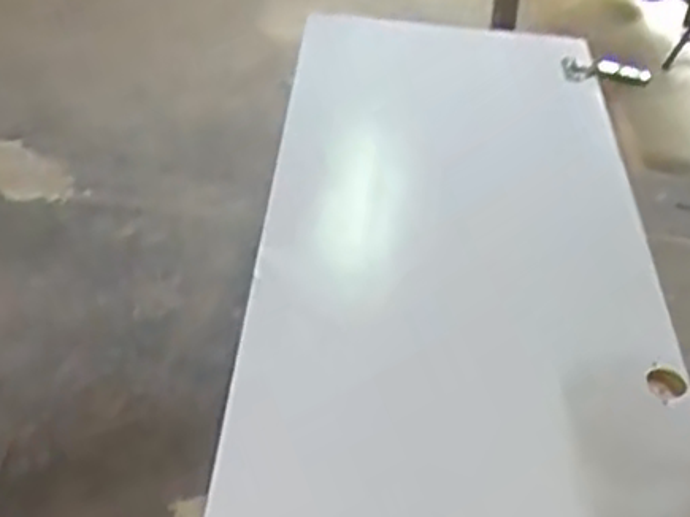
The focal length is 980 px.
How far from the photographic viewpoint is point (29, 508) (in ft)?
5.551

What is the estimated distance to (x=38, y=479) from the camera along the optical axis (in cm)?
171.9

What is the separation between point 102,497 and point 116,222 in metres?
0.737

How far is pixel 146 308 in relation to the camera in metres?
2.027

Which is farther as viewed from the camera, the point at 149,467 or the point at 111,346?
the point at 111,346

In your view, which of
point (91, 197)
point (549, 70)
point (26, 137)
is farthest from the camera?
point (26, 137)

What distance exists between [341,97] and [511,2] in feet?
1.465

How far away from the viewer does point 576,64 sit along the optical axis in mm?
1286

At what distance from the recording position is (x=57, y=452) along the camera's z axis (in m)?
1.762

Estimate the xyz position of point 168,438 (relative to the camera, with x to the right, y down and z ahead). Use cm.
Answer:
(-31.6, 32.4, 177.8)

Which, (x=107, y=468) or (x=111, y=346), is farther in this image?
(x=111, y=346)

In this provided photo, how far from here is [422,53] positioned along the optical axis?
1261mm

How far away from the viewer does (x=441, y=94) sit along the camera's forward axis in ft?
4.096

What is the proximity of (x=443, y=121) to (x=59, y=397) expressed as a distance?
3.425 ft

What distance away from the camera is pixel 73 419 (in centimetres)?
179.7

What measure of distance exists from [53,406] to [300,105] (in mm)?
1016

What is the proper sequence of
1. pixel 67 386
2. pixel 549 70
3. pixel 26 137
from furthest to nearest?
pixel 26 137 > pixel 67 386 > pixel 549 70

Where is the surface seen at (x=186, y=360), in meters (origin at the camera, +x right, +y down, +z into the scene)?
(-0.329, 0.213, 2.053)

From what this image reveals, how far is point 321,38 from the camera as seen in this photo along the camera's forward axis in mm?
1210

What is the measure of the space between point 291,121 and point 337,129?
3.68 inches

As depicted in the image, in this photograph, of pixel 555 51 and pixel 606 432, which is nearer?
pixel 606 432

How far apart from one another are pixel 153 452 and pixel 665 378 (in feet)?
3.706

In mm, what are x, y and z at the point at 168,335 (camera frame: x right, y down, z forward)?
(-364, 159, 2047)
